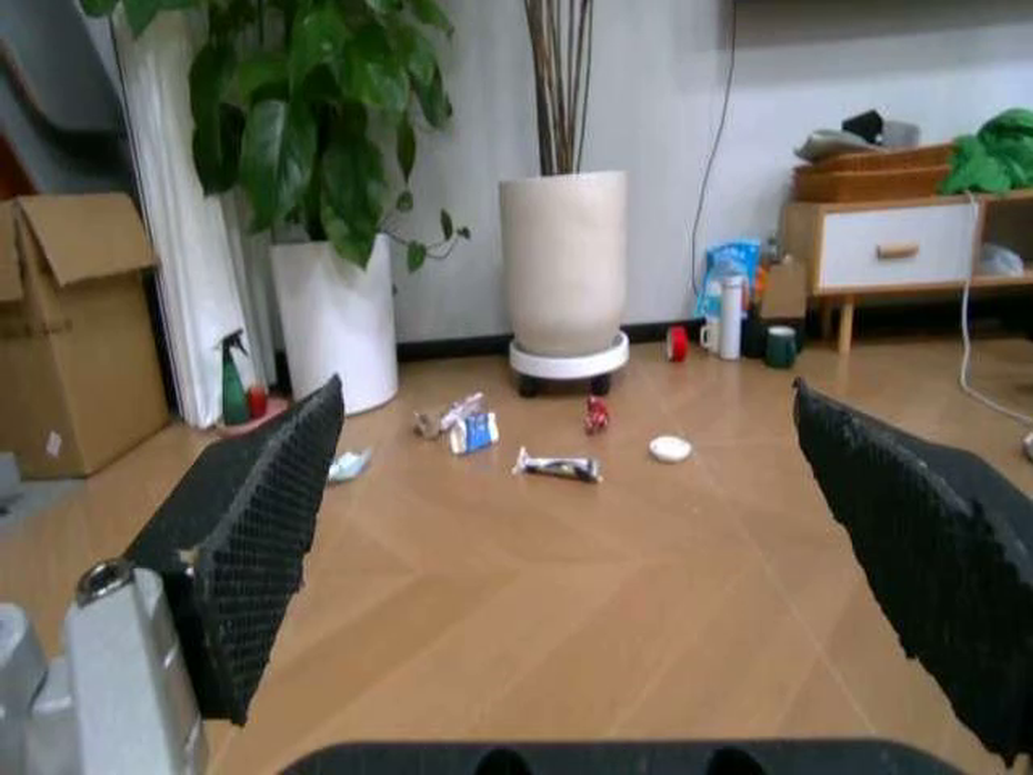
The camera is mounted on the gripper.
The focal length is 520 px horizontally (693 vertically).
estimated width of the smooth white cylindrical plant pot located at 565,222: 37 cm
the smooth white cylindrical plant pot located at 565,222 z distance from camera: 147 cm
